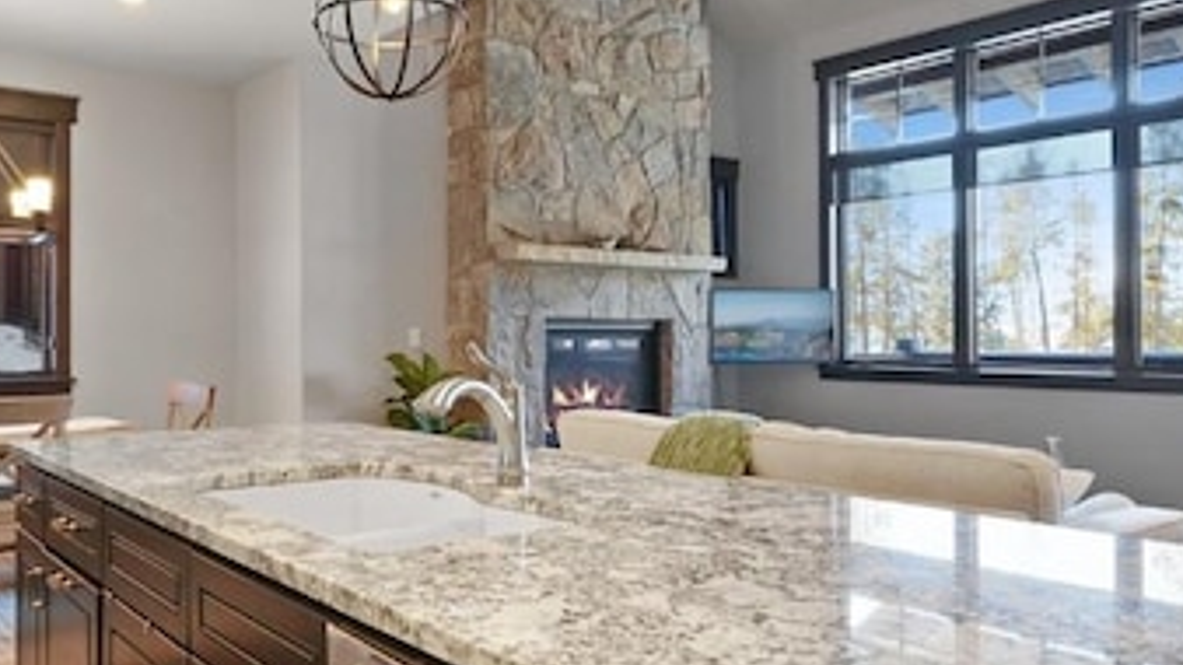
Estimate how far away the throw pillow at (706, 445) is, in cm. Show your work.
Opposite edges: (650, 453), (751, 460)
True size: about 34.1 cm
Size in pixels = sqrt((751 - 650)^2 + (460 - 453)^2) = 101 px
Focal length: about 980 px
Depth = focal length * true size / size in pixels = 980 * 34.1 / 101 = 330.9 cm
